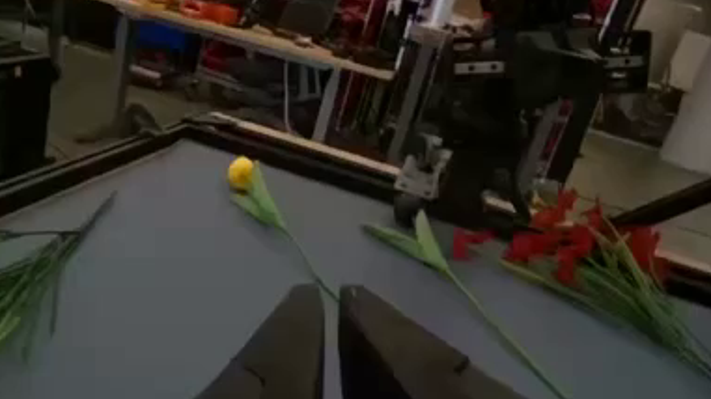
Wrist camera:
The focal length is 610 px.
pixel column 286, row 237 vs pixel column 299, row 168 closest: pixel column 286, row 237
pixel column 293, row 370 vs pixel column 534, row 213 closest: pixel column 293, row 370
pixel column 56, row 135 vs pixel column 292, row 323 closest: pixel column 292, row 323
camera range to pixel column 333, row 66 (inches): 122
